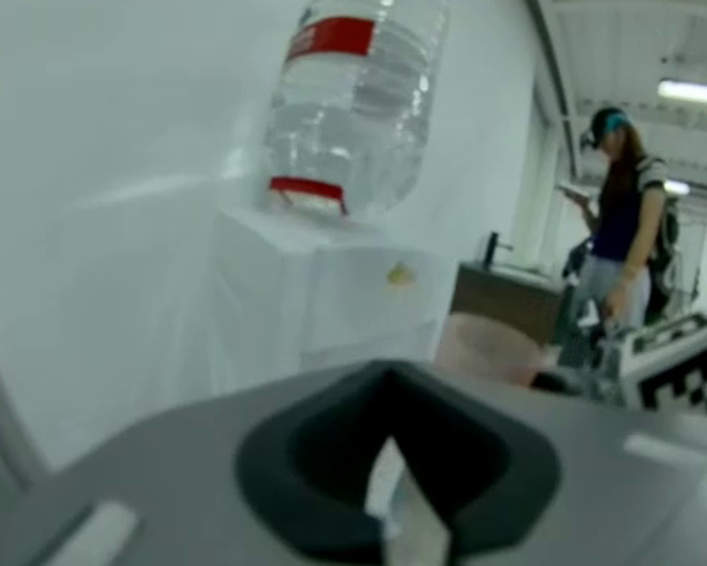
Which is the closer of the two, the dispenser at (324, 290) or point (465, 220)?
The dispenser at (324, 290)
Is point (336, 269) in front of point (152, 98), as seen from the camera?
Yes
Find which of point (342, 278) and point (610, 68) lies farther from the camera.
Point (610, 68)
